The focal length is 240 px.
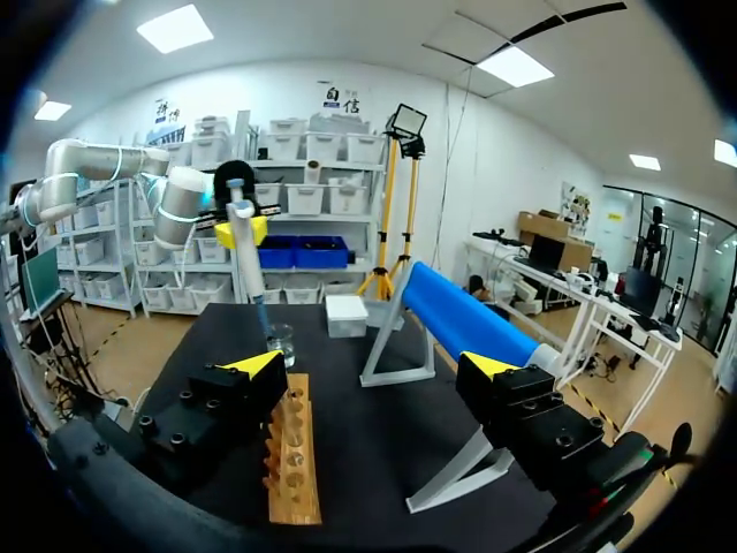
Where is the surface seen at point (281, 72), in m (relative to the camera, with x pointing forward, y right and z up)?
(1.725, -0.937, 2.012)

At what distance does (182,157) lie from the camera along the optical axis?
140.1 centimetres

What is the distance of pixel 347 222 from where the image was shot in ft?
7.936

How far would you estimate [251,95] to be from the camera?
173.4 cm

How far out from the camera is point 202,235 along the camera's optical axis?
1.907 metres

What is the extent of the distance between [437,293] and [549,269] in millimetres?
1872

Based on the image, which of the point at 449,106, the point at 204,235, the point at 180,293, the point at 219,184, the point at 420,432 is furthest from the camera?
the point at 449,106

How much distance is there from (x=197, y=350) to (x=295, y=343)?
267 millimetres

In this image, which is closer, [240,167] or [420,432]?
[240,167]

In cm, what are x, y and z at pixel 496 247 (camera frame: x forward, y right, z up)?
(201.0, 112.2, 20.8)

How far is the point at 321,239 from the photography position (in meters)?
2.315

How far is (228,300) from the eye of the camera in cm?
194.1

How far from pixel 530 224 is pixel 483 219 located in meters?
0.680

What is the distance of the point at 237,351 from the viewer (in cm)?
50.7

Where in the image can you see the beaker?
(280, 342)

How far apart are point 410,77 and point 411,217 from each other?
1.660 m

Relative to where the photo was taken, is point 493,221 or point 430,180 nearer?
point 430,180

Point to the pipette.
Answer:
[247, 256]

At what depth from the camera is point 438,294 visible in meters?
0.313
